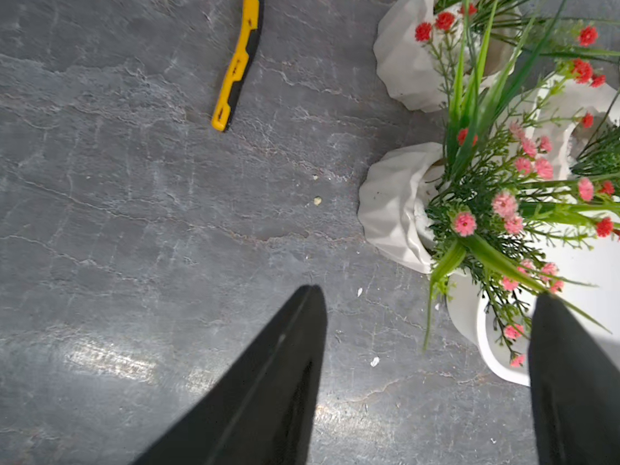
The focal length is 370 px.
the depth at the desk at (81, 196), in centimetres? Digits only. 26.4
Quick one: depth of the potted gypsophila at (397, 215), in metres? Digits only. 0.262
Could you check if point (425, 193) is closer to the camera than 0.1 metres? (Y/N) N
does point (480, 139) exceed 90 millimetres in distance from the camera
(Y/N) Y
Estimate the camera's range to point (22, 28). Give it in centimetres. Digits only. 25.9
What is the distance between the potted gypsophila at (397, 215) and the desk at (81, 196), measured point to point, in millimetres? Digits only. 204
